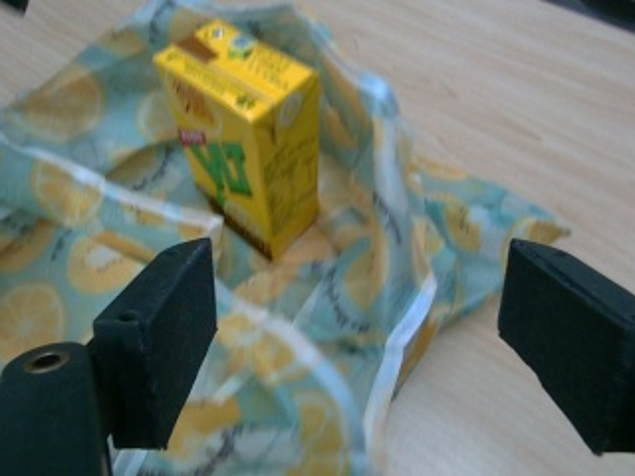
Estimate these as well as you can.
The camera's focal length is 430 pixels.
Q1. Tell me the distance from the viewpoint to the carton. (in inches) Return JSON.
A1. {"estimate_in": 7.0}

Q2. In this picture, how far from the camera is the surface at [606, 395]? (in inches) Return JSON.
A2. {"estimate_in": 2.8}

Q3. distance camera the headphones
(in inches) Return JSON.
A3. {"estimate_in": null}

